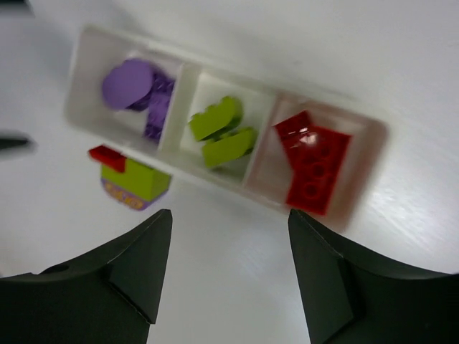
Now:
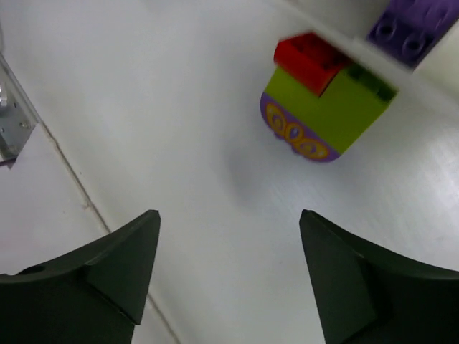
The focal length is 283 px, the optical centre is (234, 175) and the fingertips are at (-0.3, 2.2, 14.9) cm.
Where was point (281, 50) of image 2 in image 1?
[93, 154]
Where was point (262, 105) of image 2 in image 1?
[103, 184]
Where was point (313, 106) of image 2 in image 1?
[125, 179]
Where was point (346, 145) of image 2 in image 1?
[149, 196]
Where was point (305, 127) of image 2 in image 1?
[127, 191]
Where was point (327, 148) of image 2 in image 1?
[141, 201]
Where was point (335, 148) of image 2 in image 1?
[145, 200]
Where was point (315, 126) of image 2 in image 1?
[131, 189]
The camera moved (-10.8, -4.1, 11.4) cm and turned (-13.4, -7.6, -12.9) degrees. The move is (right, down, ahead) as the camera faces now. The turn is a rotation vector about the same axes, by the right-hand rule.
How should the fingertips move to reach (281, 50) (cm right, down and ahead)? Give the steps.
In image 1: (93, 154)
Lens distortion: small
Without the rotation = (93, 154) rotated by (13.4, 7.6, 12.9) degrees = (146, 61)
Disparity in x = 146 - 281 = -135 px
Pixels from centre = 146 - 234 = -88 px
Depth = (focal length × move right - pixels from centre × move ahead) / disparity = (283 × (-10.8) - (-88) × 11.4) / (-135) = (-3056.4 - (-1003.2)) / (-135) = -2053.2 / (-135) = 15.2 cm
Right of the camera = (x - centre x) × depth / focal length = (281 - 234) × 15.2 / 283 = 2.5 cm
Down from the camera = (y - centre y) × depth / focal length = (50 - 175) × 15.2 / 283 = -6.7 cm
From the fingertips = (right, down, depth) - fingertips = (2.5, -6.7, 15.2) - (-0.3, 2.2, 14.9) = (2.8, -8.9, 0.3) cm
Would the fingertips close on that exact spot? no
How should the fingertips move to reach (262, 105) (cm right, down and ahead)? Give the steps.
In image 1: (103, 184)
Lens distortion: small
Without the rotation = (103, 184) rotated by (13.4, 7.6, 12.9) degrees = (151, 94)
Disparity in x = 151 - 262 = -111 px
Pixels from centre = 151 - 234 = -83 px
Depth = (focal length × move right - pixels from centre × move ahead) / disparity = (283 × (-10.8) - (-83) × 11.4) / (-111) = (-3056.4 - (-946.2)) / (-111) = -2110.2 / (-111) = 19.0 cm
Right of the camera = (x - centre x) × depth / focal length = (262 - 234) × 19.0 / 283 = 1.9 cm
Down from the camera = (y - centre y) × depth / focal length = (105 - 175) × 19.0 / 283 = -4.7 cm
From the fingertips = (right, down, depth) - fingertips = (1.9, -4.7, 19.0) - (-0.3, 2.2, 14.9) = (2.2, -6.9, 4.1) cm
Would the fingertips close on that exact spot? no
